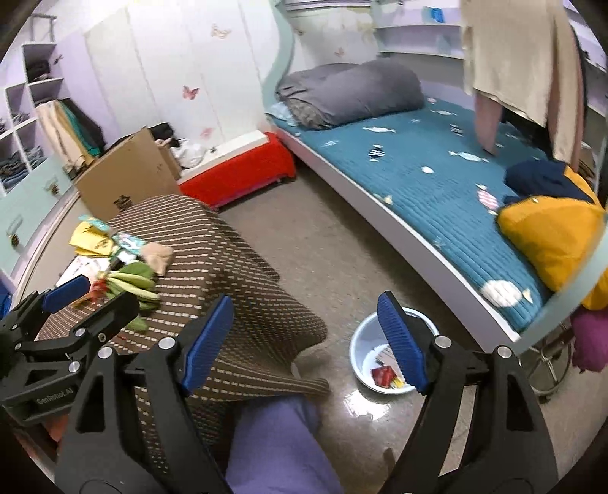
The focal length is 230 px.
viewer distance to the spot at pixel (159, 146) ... 119.7 centimetres
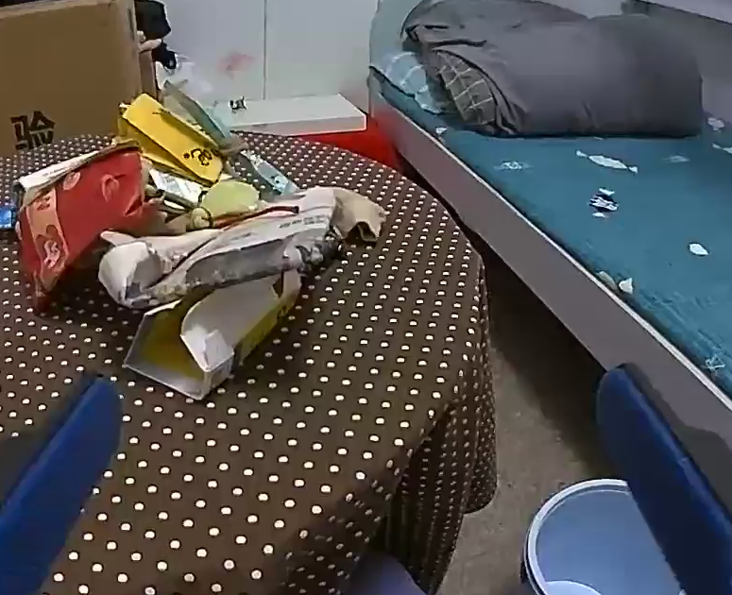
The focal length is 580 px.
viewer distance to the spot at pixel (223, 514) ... 23.1 centimetres
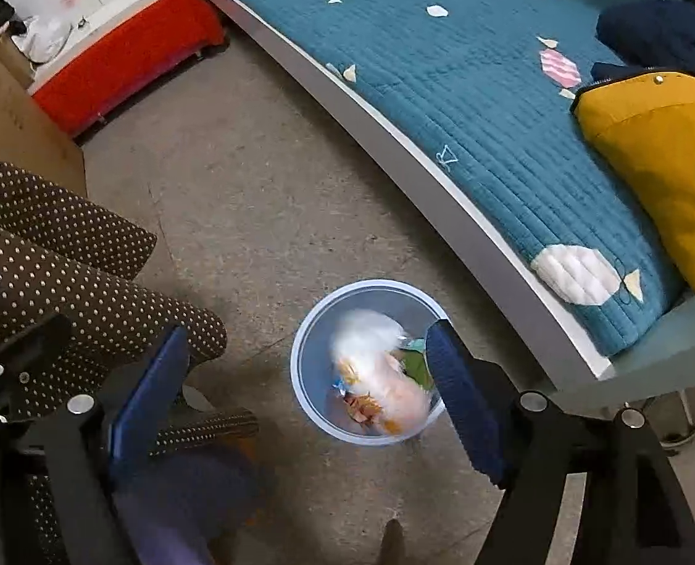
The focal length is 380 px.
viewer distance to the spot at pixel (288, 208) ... 97.2 centimetres
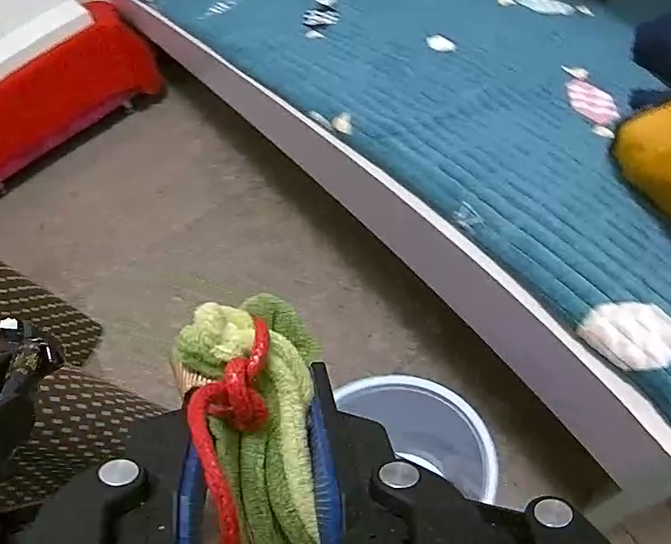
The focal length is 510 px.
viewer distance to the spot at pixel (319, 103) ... 68.8 centimetres
